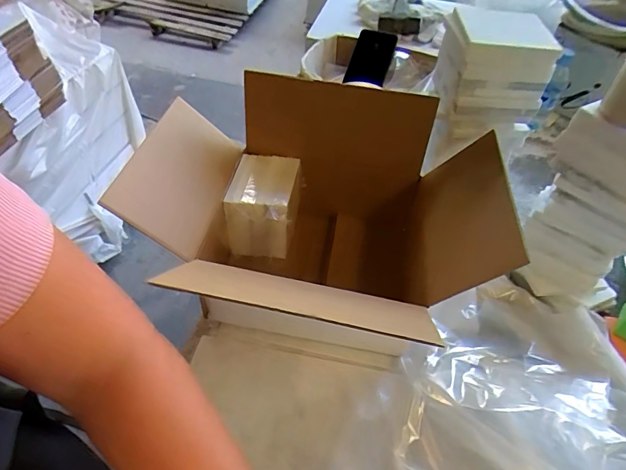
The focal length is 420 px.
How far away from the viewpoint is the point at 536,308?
0.522 metres

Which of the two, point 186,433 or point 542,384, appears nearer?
point 186,433

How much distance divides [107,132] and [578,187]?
1.338m

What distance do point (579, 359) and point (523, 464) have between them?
151 millimetres

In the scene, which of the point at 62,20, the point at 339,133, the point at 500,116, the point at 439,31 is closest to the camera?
the point at 500,116

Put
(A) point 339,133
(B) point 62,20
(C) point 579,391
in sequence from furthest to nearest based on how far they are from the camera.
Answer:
(B) point 62,20, (A) point 339,133, (C) point 579,391

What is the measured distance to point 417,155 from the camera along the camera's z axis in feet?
1.927

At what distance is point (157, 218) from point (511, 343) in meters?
0.415

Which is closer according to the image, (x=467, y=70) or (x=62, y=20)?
(x=467, y=70)

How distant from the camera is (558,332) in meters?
0.499

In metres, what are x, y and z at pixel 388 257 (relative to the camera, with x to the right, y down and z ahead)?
(0.115, 0.034, 0.639)

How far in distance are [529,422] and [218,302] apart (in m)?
0.355

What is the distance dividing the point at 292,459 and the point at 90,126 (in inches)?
47.43

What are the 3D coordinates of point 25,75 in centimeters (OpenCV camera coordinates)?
(-66.3, -36.8, 97.3)

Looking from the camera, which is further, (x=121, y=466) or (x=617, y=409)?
(x=617, y=409)

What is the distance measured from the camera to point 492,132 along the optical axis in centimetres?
47.8

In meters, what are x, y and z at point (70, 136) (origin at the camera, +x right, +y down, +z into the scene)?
(-0.707, -0.288, 1.230)

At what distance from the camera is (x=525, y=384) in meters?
0.437

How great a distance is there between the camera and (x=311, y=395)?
47.5cm

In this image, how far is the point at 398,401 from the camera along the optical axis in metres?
0.465

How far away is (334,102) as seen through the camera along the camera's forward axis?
21.17 inches

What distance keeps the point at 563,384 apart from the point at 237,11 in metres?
1.861

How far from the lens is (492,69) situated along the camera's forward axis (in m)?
0.442
